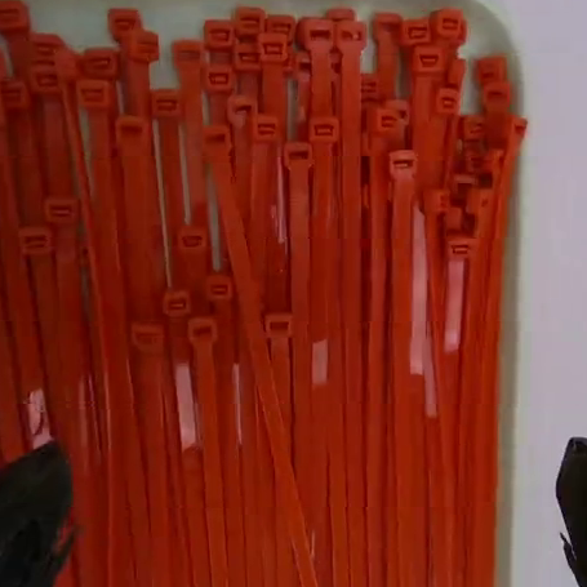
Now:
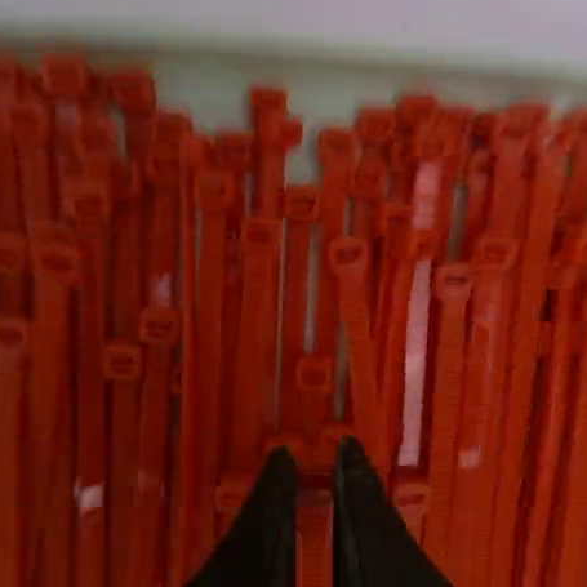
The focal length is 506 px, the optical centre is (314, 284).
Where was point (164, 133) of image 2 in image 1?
[41, 51]
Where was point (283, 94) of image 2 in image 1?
[138, 14]
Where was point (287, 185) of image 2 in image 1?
[151, 88]
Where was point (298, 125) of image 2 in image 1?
[154, 38]
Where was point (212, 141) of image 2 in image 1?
[82, 55]
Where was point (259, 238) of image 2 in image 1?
[133, 131]
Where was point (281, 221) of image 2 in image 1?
[151, 120]
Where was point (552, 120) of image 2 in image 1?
[357, 22]
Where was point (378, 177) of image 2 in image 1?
[223, 77]
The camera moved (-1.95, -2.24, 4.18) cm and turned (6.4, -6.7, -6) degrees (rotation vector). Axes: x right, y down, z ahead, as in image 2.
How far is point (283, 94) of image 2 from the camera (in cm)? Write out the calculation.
In image 1: (138, 14)
Lens distortion: small
With the camera's turn undone = (138, 14) rotated by (-6.4, 6.7, 6) degrees = (233, 77)
Disparity in x = 233 - 283 = -50 px
Pixels from centre = 233 - 314 = -81 px
Depth = (focal length × move right - pixels from centre × move ahead) / disparity = (506 × (-1.95) - (-81) × 4.18) / (-50) = (-986.7 - (-338.58)) / (-50) = -648.12 / (-50) = 13.0 cm
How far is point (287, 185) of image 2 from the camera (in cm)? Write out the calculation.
In image 1: (151, 88)
Lens distortion: small
With the camera's turn undone = (151, 88) rotated by (-6.4, 6.7, 6) degrees = (236, 143)
Disparity in x = 236 - 287 = -51 px
Pixels from centre = 236 - 314 = -78 px
Depth = (focal length × move right - pixels from centre × move ahead) / disparity = (506 × (-1.95) - (-78) × 4.18) / (-51) = (-986.7 - (-326.04)) / (-51) = -660.66 / (-51) = 13.0 cm
